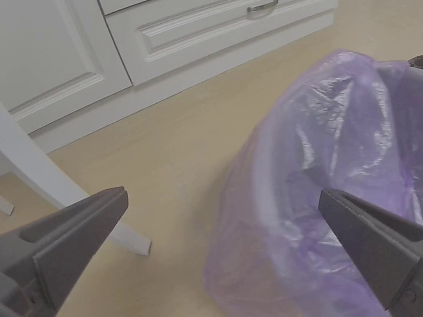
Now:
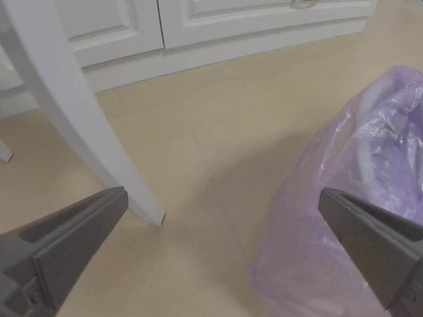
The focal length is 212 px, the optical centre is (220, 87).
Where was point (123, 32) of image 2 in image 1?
[91, 79]
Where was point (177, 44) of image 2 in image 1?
[144, 79]
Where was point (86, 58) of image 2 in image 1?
[63, 108]
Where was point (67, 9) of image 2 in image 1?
[36, 68]
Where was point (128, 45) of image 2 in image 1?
[99, 89]
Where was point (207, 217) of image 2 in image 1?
[191, 240]
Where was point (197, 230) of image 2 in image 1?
[182, 254]
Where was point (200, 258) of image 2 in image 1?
[188, 280]
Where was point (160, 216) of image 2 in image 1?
[147, 246]
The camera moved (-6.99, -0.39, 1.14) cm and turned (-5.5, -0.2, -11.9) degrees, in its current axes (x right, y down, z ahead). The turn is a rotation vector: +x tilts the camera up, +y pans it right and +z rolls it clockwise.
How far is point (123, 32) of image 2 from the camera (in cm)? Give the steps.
Match in image 1: (91, 79)
Lens distortion: too large to triangulate
Estimated depth ≈ 41.4 cm
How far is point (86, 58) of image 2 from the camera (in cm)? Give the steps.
Match in image 1: (63, 108)
Lens distortion: too large to triangulate
Estimated depth ≈ 41.0 cm
